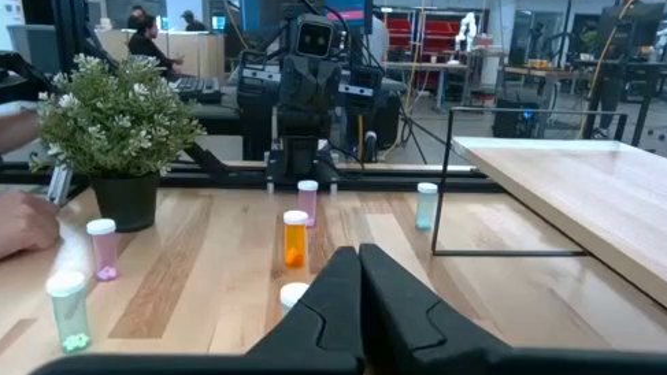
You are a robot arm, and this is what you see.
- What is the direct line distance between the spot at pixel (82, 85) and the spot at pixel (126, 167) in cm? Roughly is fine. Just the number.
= 11
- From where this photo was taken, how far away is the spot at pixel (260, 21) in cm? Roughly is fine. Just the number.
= 115
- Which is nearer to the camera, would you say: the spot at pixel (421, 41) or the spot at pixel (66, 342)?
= spot at pixel (66, 342)
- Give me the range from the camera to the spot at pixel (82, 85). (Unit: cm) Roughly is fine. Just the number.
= 52
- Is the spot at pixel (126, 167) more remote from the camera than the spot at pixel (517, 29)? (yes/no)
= no
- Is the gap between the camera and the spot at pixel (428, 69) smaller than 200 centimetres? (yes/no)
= no
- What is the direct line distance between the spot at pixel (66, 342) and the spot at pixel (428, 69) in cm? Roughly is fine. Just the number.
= 468
